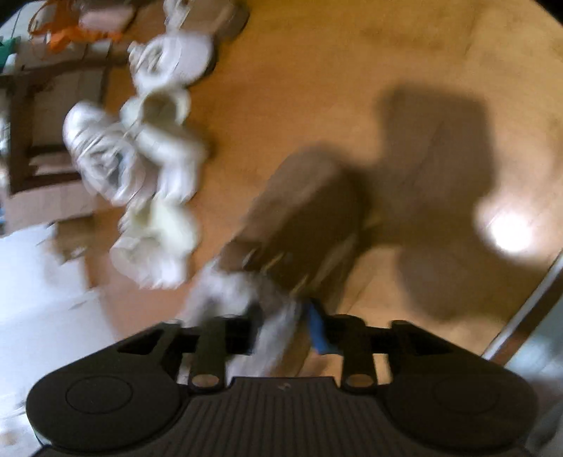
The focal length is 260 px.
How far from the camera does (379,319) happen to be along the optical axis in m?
0.249

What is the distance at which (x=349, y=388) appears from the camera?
0.055m

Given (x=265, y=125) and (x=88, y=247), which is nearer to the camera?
(x=265, y=125)

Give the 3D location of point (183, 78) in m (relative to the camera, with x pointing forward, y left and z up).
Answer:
(0.295, 0.139, 0.228)

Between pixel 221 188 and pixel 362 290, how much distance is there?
248 millimetres

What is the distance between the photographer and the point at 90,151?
292mm

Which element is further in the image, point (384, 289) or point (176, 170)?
point (176, 170)

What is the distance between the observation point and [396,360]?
0.067 metres

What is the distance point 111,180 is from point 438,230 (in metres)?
0.421

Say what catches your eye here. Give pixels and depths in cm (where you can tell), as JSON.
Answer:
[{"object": "white sneakers", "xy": [158, 148], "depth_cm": 31.9}, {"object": "metal strip", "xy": [528, 309]}]

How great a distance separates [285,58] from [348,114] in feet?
0.373

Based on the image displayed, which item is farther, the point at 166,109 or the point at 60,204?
the point at 60,204

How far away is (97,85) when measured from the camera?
2.581ft

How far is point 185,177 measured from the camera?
358mm

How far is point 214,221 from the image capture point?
409mm

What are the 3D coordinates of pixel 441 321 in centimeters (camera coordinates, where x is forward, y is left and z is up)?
(20.3, -14.5, -7.2)

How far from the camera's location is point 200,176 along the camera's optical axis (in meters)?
0.409

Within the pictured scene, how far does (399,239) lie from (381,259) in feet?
0.091
